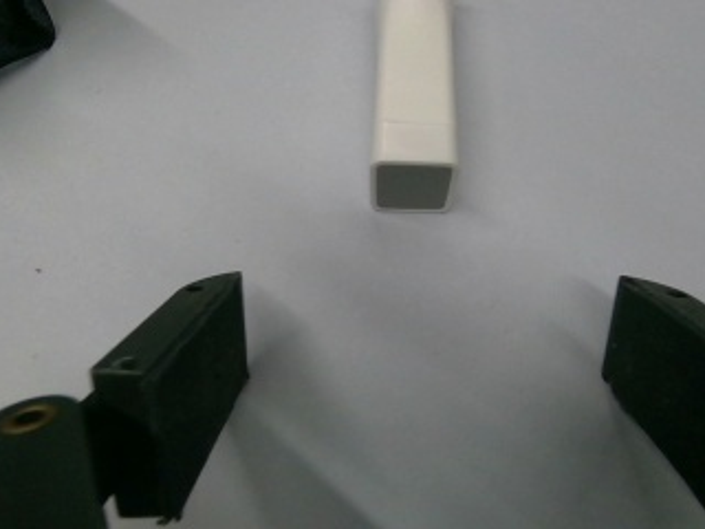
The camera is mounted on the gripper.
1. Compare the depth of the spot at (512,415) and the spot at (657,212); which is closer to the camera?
spot at (512,415)
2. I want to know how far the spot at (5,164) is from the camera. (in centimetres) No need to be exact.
14
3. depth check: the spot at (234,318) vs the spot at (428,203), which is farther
spot at (428,203)
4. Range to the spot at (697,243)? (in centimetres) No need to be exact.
11
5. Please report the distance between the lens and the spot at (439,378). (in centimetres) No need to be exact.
10
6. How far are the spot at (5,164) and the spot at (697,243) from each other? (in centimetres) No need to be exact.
18
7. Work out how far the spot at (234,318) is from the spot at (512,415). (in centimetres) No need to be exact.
6
